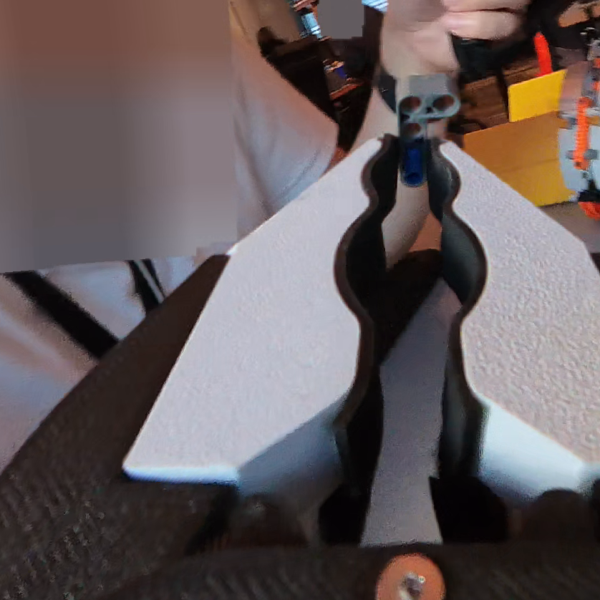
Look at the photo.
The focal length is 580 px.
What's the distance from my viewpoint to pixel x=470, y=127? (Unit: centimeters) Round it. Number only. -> 389
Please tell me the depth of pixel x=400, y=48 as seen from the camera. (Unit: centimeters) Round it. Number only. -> 36
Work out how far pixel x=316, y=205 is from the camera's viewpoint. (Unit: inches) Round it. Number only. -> 4
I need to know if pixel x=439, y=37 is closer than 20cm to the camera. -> Nope.
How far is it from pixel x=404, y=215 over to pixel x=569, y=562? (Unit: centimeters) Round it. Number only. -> 42
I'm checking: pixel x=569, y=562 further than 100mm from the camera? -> Nope.
